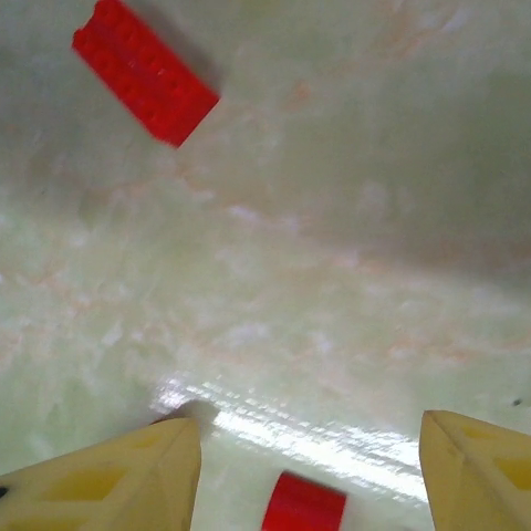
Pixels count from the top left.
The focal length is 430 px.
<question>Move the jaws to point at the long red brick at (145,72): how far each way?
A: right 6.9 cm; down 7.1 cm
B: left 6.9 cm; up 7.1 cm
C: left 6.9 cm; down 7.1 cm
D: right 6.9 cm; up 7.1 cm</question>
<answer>B</answer>
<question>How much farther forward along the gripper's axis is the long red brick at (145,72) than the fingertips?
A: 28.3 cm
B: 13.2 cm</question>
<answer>B</answer>
